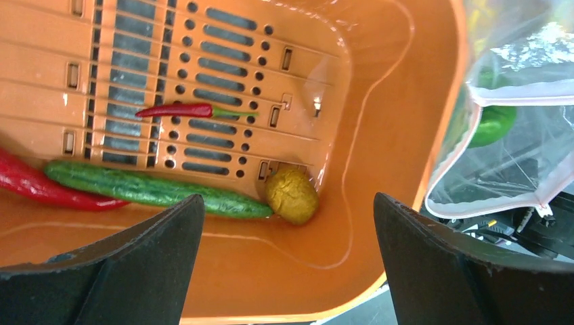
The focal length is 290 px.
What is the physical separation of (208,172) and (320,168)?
0.435 ft

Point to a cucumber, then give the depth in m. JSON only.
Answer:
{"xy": [156, 190], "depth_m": 0.283}

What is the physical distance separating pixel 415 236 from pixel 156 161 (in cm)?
28.1

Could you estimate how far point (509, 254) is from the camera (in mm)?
76

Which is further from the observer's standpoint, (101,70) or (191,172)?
(191,172)

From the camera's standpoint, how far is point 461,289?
7.1 centimetres

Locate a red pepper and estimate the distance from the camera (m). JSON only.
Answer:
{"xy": [34, 185], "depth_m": 0.257}

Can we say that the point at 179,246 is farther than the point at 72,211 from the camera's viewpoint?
No

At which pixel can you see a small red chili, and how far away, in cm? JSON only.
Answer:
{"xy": [177, 110], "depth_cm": 29.0}

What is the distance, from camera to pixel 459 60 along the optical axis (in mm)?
207

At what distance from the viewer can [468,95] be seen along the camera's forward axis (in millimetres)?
209

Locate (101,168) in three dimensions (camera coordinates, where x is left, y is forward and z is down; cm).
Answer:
(18.0, 27.5, 0.5)

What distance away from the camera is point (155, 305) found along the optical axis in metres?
0.094

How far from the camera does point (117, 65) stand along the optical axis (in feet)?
0.901

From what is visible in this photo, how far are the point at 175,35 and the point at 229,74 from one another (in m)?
0.061

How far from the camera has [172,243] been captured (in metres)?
0.108

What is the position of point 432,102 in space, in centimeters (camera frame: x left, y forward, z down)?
(-10.9, 22.7, -4.7)

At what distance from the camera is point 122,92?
0.282m

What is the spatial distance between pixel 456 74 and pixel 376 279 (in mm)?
170
